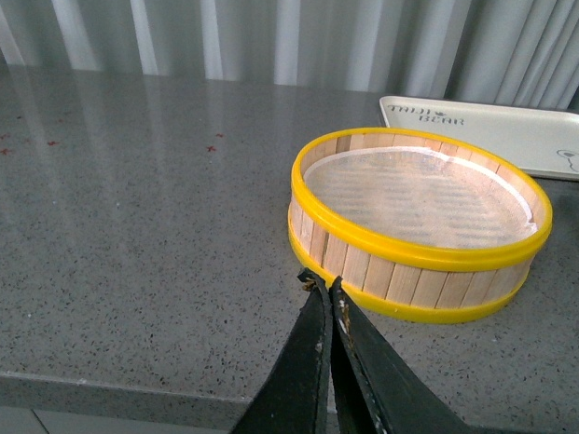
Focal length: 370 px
Q: Depth estimate for the surface at (110, 422), please. Use centimeters. Spell it out.
A: Twenty-four centimetres.
Q: Taking depth into account, what's the distance between the surface at (432, 243) and the surface at (46, 296), in centimeters? Spell it out.
A: Thirty centimetres.
Q: Can you measure the surface at (502, 410) to the surface at (229, 323), in centimeters? Spell it out.
A: Eighteen centimetres.
Q: At what distance from the camera does the surface at (46, 296) appear, in centimeters? Spell it out.
A: Twenty-seven centimetres.
Q: Say which is more distant from the camera: the surface at (475, 345) or the surface at (502, 410).
A: The surface at (475, 345).
